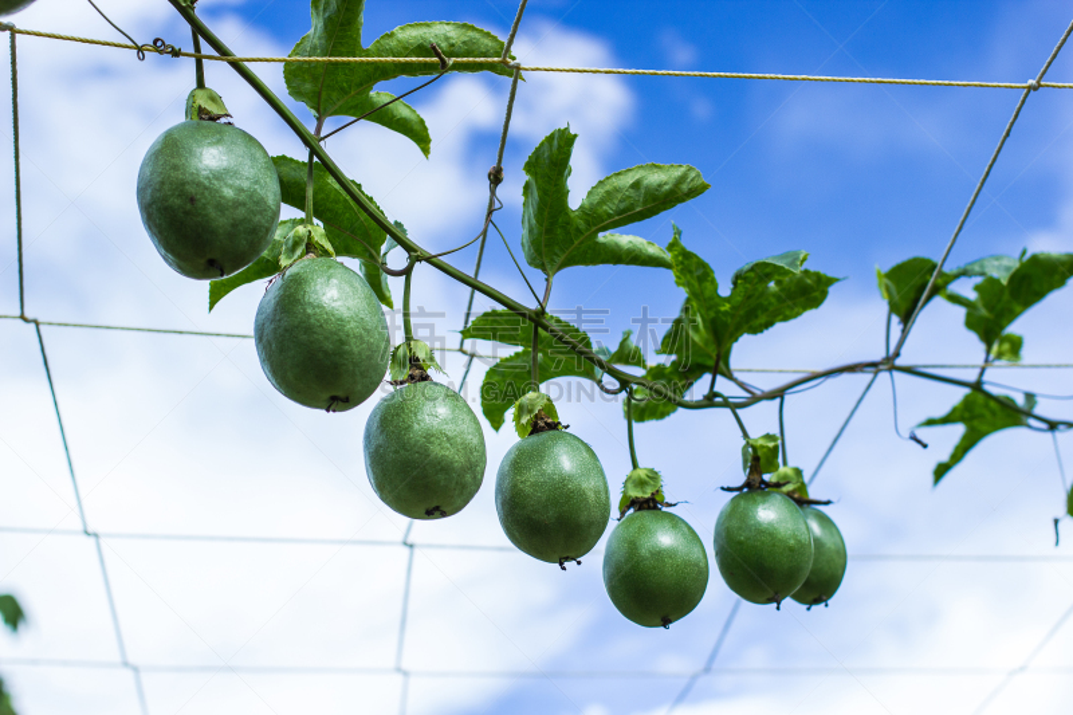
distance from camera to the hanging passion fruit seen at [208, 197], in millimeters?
368 millimeters

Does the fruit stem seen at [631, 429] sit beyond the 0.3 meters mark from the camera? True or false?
true

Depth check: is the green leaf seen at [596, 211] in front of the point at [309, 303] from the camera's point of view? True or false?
false

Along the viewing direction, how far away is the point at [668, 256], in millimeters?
527 millimeters

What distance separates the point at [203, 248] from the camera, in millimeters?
370 millimeters

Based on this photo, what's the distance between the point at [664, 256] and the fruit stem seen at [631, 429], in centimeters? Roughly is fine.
9 centimeters

